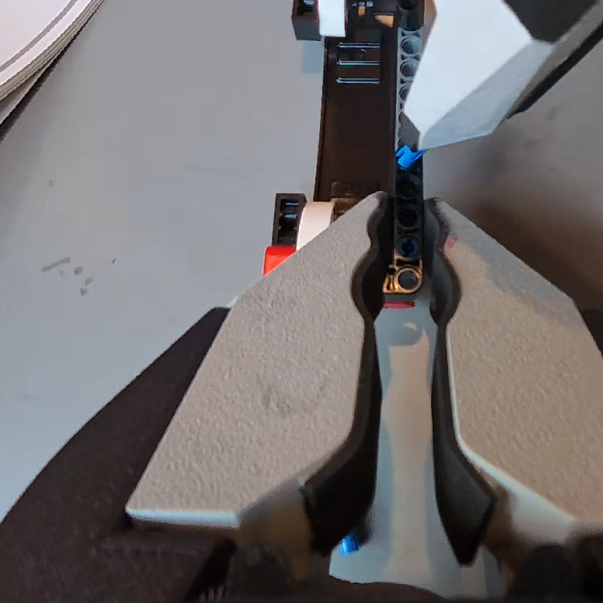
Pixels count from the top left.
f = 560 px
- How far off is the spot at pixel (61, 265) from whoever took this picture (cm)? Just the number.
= 19.1
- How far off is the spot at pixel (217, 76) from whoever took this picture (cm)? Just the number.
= 19.5
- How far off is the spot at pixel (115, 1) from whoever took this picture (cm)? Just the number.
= 21.4
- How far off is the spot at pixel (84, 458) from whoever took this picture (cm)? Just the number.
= 7.9
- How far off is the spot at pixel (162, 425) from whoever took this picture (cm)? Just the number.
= 8.1
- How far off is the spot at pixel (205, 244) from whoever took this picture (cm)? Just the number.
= 18.0
